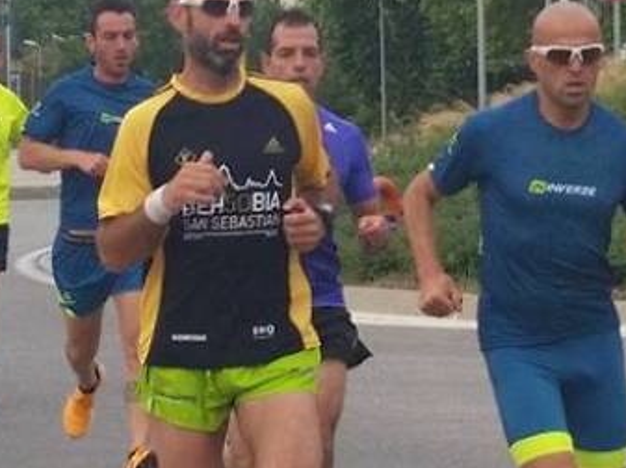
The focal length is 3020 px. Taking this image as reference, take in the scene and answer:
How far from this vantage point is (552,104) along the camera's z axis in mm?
7770

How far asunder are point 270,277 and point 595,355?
0.99m

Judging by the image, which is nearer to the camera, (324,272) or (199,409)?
(199,409)

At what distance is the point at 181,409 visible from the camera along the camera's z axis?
7108mm

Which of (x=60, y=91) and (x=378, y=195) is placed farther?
(x=60, y=91)

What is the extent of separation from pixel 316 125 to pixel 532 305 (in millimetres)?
800

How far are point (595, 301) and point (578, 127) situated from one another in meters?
0.46

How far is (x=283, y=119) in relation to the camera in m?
7.11

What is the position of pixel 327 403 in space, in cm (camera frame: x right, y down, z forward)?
(4, 47, 843)

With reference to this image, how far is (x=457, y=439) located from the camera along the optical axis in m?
13.0

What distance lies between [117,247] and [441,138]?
19.9 meters

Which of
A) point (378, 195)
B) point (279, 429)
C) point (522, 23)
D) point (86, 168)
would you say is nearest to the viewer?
point (279, 429)

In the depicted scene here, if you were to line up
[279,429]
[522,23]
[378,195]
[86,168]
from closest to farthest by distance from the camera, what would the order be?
[279,429] < [378,195] < [86,168] < [522,23]

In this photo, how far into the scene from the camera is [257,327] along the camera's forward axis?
23.3ft

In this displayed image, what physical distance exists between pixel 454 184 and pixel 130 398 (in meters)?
5.49

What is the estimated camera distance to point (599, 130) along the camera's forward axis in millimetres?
7768

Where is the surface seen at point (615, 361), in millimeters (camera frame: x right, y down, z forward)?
(773, 325, 7714)

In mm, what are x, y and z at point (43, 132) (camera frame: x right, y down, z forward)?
(-1025, -386, 11551)

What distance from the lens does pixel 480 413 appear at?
13.9 m

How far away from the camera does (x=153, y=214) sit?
6846 millimetres

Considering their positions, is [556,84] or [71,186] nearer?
[556,84]

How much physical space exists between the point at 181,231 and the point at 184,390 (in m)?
0.38

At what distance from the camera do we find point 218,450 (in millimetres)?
7167
